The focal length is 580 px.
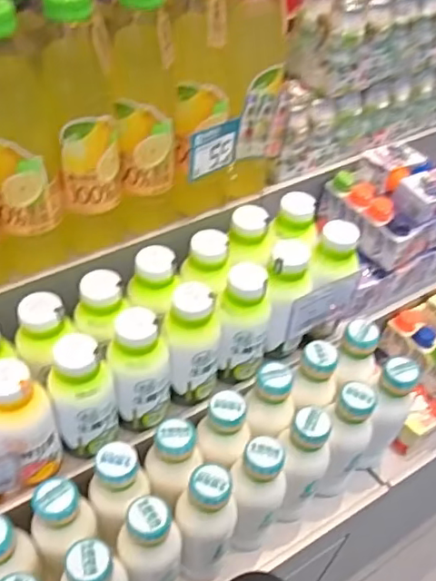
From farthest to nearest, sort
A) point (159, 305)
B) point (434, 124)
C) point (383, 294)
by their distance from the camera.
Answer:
point (434, 124) → point (383, 294) → point (159, 305)

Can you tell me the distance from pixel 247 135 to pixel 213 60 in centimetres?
9.0

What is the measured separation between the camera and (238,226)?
668 millimetres

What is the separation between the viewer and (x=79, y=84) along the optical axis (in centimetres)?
53.5

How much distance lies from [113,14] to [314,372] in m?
0.406

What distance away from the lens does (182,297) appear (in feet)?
1.845

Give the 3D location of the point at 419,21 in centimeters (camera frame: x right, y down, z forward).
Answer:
(24.3, -31.9, 77.2)

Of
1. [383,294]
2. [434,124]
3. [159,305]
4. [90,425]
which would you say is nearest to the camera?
[90,425]

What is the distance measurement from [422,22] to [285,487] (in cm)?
58.7

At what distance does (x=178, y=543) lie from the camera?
1.740 ft

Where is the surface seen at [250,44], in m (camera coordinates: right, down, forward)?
(0.032, -0.245, 0.640)

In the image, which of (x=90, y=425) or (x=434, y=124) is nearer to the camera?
(x=90, y=425)

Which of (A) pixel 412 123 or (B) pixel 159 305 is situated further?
(A) pixel 412 123

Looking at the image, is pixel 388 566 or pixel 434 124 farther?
pixel 388 566

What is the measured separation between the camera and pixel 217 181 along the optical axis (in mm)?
713

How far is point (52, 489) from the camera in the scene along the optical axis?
50.2 centimetres

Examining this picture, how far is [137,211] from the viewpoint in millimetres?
688

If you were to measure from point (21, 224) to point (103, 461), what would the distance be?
0.239m

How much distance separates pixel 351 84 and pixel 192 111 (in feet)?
0.788

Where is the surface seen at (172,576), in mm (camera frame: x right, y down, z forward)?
(-47, 292, 559)

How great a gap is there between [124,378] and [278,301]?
0.187m

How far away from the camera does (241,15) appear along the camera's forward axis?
62.7 cm

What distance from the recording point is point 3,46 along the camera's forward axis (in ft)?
1.645
